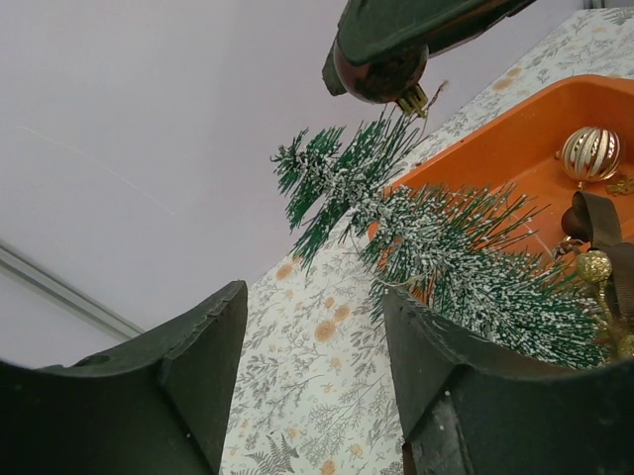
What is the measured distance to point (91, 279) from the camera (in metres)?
0.693

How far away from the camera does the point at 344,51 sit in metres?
0.136

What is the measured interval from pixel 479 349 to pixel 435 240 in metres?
0.075

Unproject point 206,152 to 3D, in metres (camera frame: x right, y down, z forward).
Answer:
(-0.195, -0.154, 0.671)

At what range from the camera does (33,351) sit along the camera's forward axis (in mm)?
546

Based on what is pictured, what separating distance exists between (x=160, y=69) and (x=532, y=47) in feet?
2.547

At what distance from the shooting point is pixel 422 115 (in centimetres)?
16.2

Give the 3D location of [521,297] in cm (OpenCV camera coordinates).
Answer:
(8.5, 2.3, 16.0)

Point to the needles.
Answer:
[466, 257]

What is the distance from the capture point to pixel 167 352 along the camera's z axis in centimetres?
8.1

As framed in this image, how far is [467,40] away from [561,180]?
1.587 ft

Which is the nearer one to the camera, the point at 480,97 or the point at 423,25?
the point at 423,25

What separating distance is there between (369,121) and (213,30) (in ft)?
1.086

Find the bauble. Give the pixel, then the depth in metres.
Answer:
(382, 69), 0.144 metres

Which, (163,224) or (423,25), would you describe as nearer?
(423,25)

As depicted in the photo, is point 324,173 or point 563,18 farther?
point 563,18

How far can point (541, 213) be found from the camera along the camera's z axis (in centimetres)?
55.2

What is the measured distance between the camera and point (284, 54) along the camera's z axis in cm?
64.8

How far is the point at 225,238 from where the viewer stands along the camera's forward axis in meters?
0.764
